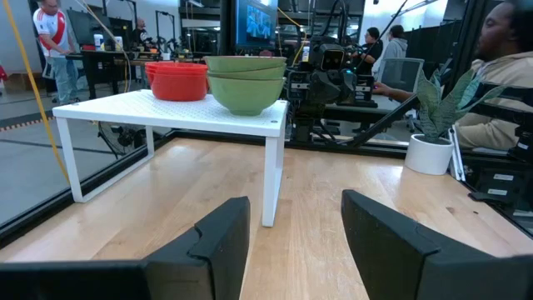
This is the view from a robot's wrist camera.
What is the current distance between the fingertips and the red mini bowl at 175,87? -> about 41.6 cm
